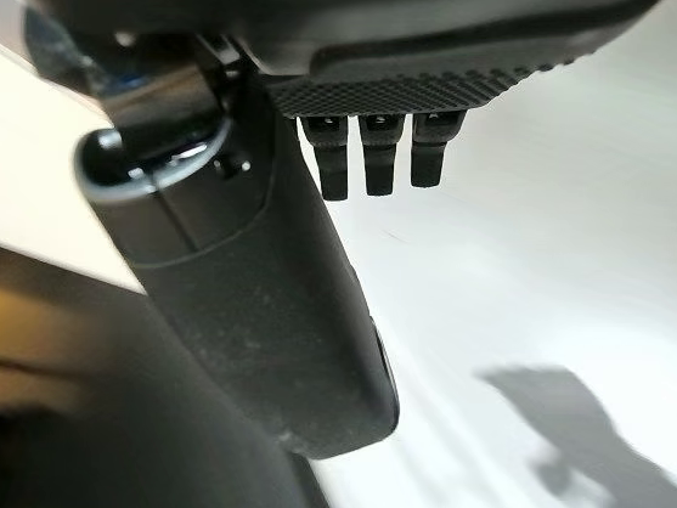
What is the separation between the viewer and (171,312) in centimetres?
6.3

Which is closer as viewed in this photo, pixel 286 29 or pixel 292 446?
pixel 286 29

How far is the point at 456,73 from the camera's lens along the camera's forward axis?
6.8 cm

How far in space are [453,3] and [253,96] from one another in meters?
0.03

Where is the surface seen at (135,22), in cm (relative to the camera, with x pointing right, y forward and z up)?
(-2.2, 4.1, 2.5)

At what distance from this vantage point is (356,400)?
86 mm

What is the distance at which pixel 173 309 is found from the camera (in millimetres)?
62

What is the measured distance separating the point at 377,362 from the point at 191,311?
5.0cm

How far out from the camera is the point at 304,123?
118mm

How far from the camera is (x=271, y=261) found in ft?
0.19

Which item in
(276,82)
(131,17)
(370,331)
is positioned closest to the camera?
(131,17)

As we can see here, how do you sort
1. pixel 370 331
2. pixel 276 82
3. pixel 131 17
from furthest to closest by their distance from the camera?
pixel 370 331
pixel 276 82
pixel 131 17

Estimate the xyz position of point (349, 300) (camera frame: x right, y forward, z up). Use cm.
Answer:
(0.2, 7.7, -1.0)

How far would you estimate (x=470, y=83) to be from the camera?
72 mm

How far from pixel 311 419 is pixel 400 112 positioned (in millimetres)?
77

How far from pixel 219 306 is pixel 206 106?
3.1cm

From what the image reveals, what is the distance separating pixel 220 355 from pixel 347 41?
58mm

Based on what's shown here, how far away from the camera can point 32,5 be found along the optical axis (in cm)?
4.1

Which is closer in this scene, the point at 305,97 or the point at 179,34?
the point at 179,34

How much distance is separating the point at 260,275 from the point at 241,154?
0.062 feet

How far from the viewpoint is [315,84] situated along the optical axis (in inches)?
2.56

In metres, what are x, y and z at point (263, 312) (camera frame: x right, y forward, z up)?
(-0.013, 0.064, -0.010)

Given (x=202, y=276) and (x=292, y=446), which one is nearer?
(x=202, y=276)
